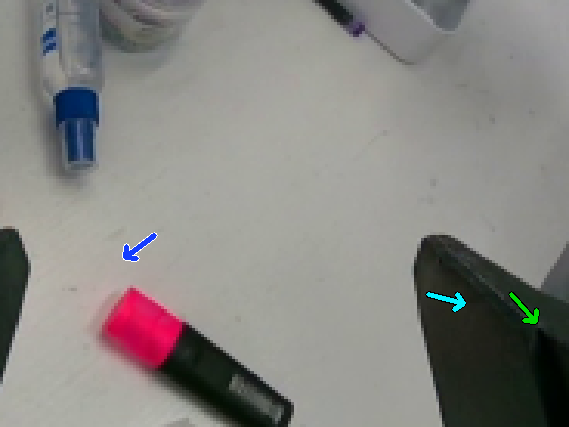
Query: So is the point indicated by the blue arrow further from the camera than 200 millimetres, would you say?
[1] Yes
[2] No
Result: [1] Yes
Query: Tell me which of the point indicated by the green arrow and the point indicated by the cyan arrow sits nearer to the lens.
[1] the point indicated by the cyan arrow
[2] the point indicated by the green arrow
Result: [2] the point indicated by the green arrow
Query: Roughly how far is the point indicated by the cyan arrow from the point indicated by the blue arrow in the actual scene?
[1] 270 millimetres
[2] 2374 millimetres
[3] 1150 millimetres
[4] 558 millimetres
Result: [1] 270 millimetres
